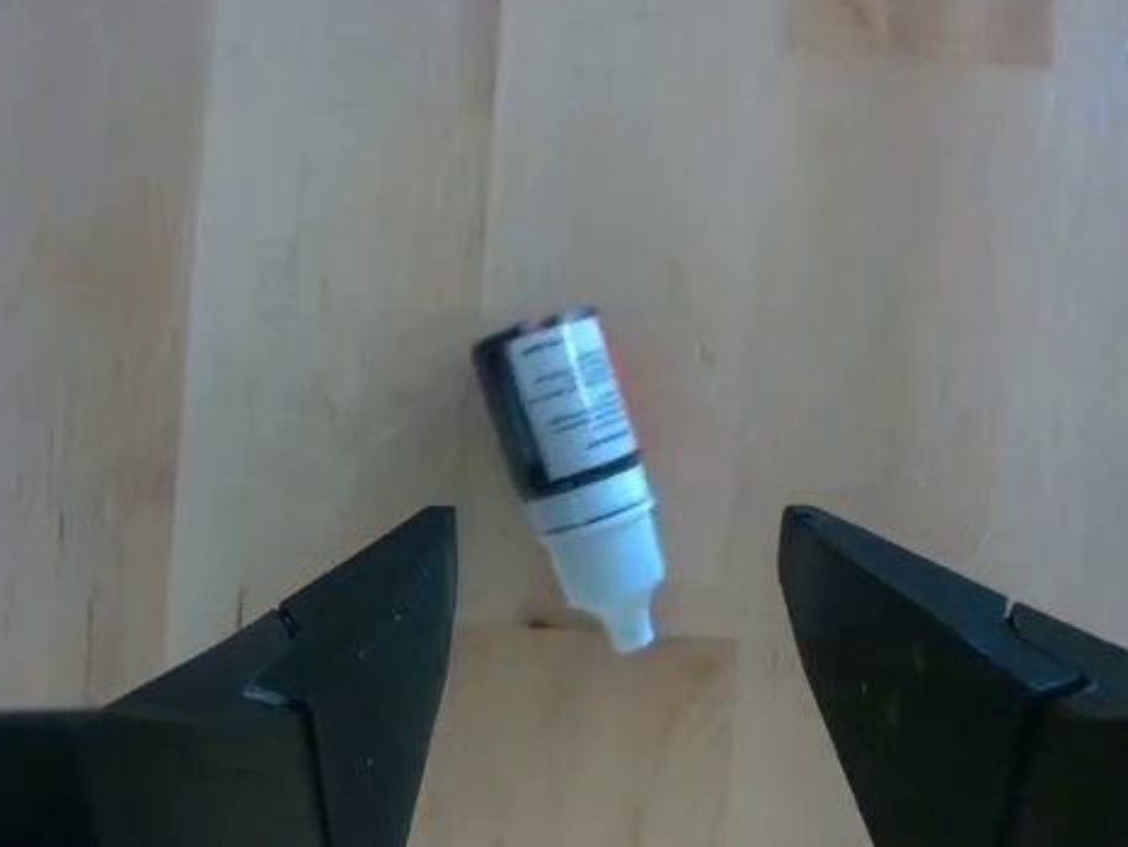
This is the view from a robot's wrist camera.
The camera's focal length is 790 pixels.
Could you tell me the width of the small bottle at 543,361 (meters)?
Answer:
0.017 m.
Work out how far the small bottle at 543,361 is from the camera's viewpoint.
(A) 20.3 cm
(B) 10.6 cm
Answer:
(B)
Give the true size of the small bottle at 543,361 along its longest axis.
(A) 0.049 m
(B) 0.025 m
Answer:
(A)
